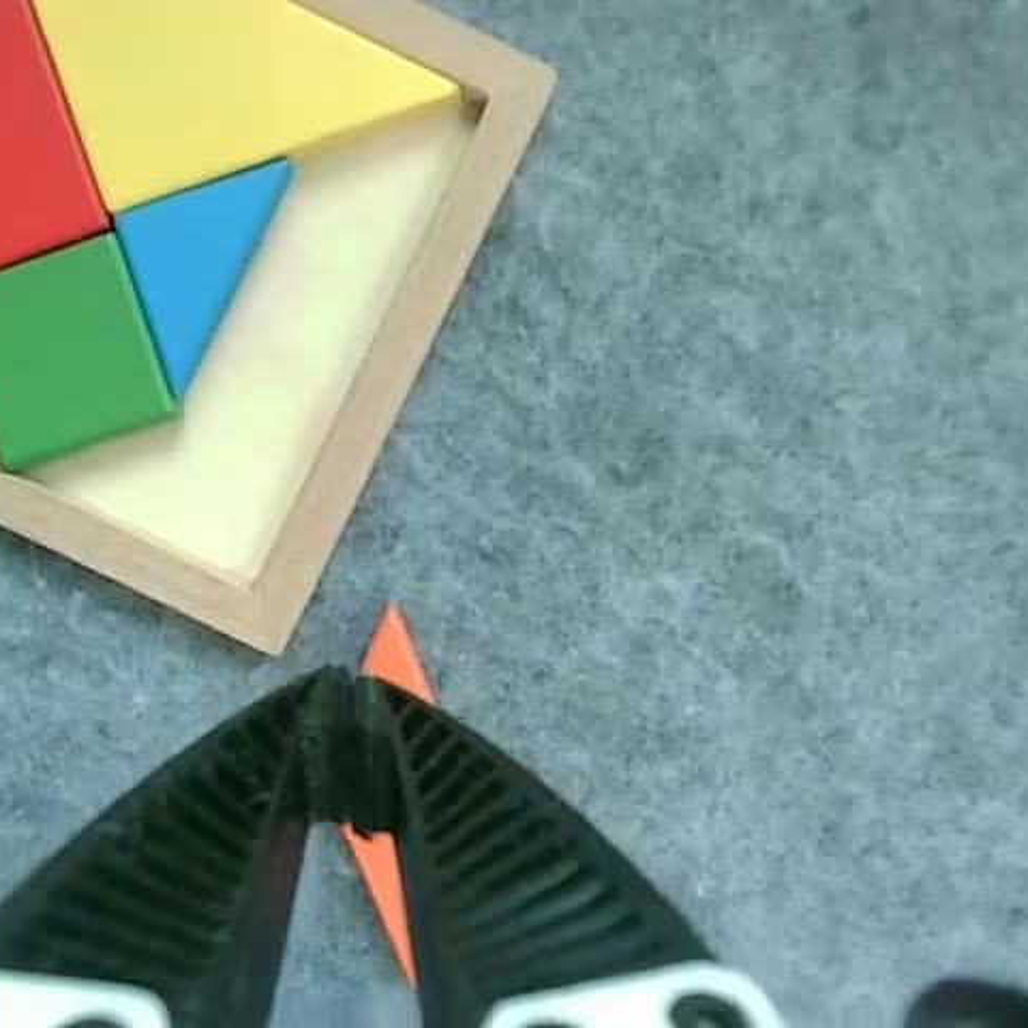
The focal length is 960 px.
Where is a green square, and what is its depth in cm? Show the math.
Position in the image: (54, 341)
Endpoints: (26, 263), (91, 444)
Size in pixels = √((91 - 26)² + (444 - 263)²) = 192 px
Physical size ≈ 3.5 cm
Distance from the camera = focal length · physical size / size in pixels = 960 · 3.5 / 192 = 17.5 cm
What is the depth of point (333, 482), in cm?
18.8
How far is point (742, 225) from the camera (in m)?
0.187
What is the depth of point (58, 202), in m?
0.178
